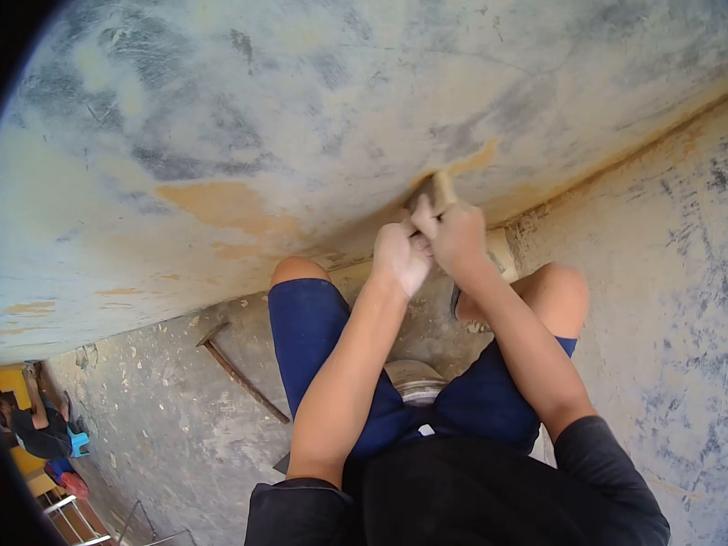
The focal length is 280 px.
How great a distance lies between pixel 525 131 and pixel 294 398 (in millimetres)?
442

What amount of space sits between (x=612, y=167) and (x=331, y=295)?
1.780 feet

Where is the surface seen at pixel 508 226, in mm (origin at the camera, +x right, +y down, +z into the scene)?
(463, -152, 810)

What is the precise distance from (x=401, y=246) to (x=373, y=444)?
29.2 cm

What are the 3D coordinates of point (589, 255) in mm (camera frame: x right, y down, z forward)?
(499, -41, 476)

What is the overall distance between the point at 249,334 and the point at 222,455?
22.42 inches

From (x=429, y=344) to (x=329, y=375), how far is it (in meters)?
0.607

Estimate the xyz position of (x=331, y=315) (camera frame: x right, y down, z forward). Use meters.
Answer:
(-0.043, 0.055, 0.367)

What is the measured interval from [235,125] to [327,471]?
35.2cm

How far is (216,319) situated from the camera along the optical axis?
3.008 feet

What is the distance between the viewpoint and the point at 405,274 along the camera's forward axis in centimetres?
34.3

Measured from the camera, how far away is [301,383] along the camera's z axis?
35.3 cm

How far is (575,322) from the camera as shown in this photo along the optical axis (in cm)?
33.0

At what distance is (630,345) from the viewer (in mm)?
368

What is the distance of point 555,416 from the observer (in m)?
0.278

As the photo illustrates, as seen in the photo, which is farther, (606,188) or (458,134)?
(606,188)

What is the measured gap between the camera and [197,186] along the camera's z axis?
191 mm

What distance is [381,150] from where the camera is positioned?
22.6 cm

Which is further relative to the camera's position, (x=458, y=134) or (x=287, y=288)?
(x=287, y=288)

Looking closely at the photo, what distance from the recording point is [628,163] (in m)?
0.294
